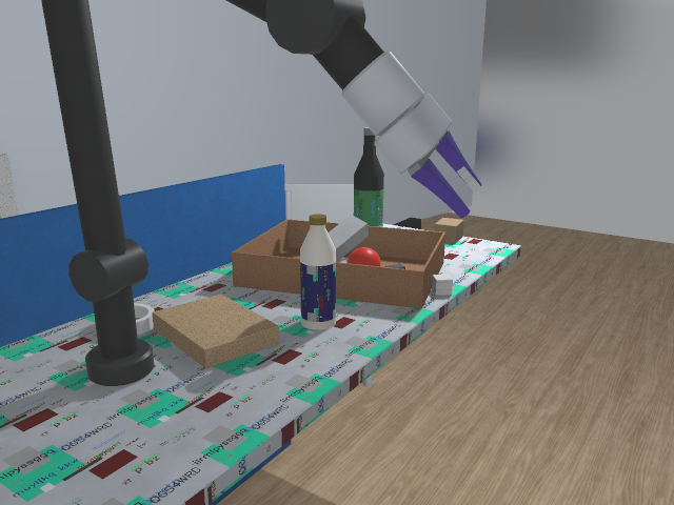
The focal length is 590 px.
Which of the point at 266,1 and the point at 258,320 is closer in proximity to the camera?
the point at 266,1

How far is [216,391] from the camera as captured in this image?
83.1 centimetres

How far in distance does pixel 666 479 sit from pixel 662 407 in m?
0.51

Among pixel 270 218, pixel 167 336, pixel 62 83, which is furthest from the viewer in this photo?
pixel 270 218

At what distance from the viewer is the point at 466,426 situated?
235.2 centimetres

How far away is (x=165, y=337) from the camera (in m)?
0.99

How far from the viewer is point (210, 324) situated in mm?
973

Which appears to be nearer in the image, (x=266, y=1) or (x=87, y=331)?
(x=266, y=1)

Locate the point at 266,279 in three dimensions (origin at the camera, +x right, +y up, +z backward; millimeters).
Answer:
(-144, -55, -1210)

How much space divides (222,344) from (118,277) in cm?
19.1

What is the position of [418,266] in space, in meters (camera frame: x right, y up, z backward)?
(0.188, -0.033, -1.358)

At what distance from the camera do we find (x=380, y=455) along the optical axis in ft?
7.14

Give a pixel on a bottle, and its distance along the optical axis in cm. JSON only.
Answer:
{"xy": [369, 184], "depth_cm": 145.3}

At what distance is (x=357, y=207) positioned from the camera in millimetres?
1484

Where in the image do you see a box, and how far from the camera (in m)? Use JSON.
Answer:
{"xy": [215, 329], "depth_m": 0.953}

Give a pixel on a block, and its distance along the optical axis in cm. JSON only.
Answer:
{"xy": [348, 235], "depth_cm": 129.1}

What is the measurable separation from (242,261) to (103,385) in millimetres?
432

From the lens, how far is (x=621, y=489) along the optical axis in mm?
1998

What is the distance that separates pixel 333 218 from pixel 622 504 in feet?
5.36

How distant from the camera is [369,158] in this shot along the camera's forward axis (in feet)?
4.76
